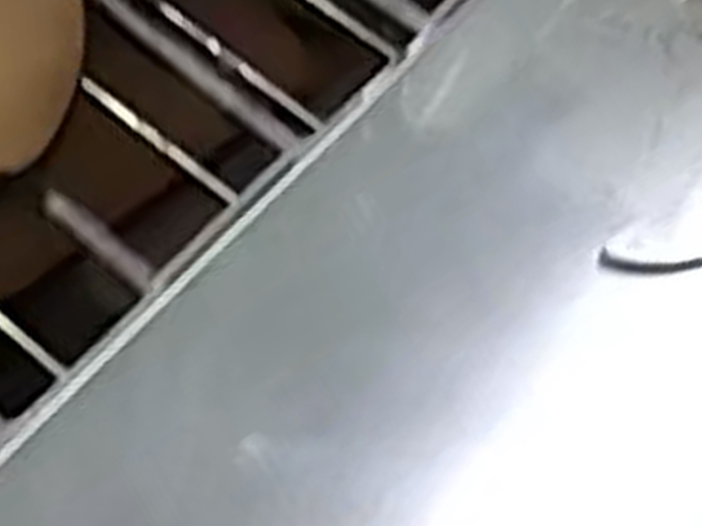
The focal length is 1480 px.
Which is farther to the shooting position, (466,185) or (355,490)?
(466,185)

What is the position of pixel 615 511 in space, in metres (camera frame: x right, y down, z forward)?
(0.076, 0.072, 0.425)

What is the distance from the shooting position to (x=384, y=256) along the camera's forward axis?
1.532 ft

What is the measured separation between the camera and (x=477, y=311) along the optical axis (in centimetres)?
45.7

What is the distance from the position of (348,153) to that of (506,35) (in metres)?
0.073

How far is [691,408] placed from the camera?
43.8 centimetres

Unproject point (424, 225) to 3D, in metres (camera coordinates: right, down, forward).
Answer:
(0.023, -0.012, 0.472)

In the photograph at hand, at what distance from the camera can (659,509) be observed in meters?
0.425

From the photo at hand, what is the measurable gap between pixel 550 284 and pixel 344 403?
0.244 ft

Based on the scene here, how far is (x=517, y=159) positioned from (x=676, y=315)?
0.075 m

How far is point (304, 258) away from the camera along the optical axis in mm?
467

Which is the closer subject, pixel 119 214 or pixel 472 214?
pixel 472 214

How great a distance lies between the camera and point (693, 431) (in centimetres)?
43.5

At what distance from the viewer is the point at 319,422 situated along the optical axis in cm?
44.3

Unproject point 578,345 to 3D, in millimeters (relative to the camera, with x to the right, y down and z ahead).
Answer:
(69, 25, 449)

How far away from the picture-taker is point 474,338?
452 mm

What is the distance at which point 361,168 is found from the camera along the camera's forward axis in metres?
0.482

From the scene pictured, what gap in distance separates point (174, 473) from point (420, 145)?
0.133 metres

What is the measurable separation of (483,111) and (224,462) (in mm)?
146

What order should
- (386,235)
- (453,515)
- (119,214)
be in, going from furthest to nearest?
1. (119,214)
2. (386,235)
3. (453,515)

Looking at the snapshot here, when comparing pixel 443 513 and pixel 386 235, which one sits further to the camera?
pixel 386 235

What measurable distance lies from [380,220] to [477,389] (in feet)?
0.215

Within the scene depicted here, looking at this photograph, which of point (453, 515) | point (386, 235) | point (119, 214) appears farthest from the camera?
point (119, 214)
